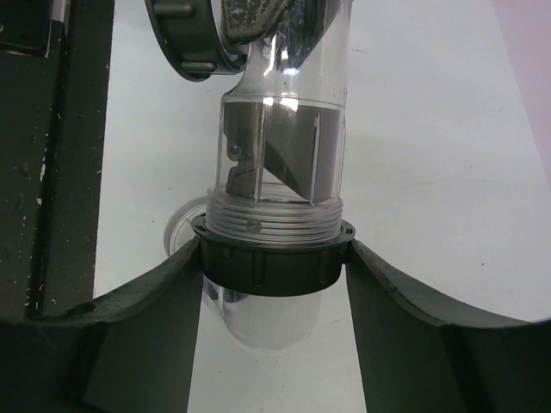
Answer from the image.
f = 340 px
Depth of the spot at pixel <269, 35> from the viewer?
Approximately 11.4cm.
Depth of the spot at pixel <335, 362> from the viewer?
Approximately 32.6cm.
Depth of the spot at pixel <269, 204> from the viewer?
Approximately 11.9cm.
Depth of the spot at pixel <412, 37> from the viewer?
Approximately 54.3cm.
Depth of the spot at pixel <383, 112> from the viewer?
Approximately 46.1cm.
